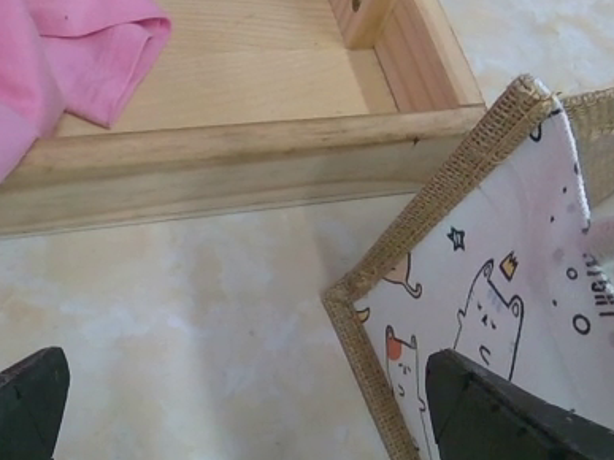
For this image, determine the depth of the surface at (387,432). 27.5 centimetres.
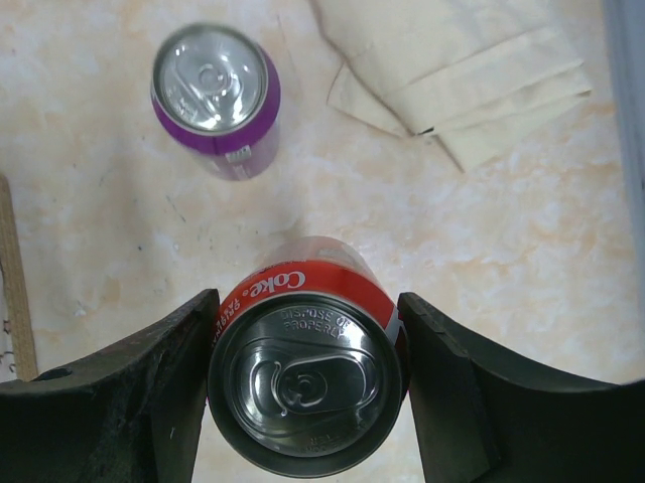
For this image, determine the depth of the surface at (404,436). 31.4 centimetres.
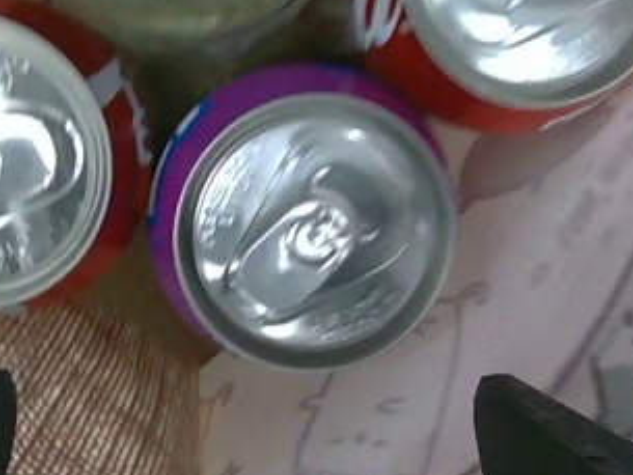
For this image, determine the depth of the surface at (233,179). 15.5 centimetres.
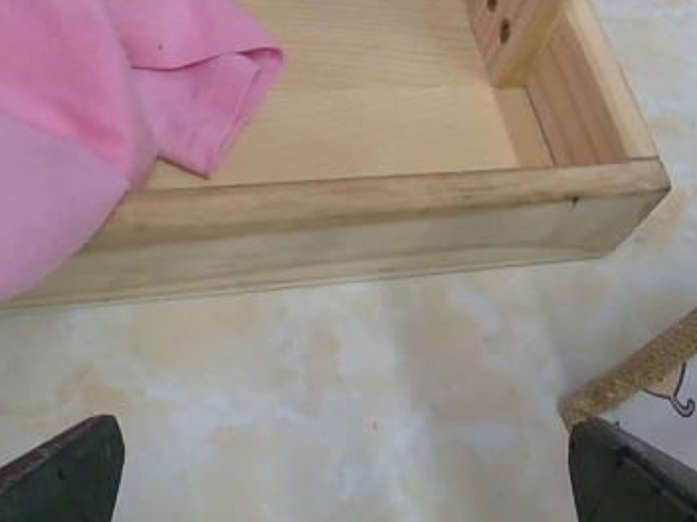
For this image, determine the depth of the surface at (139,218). 25.9 centimetres.
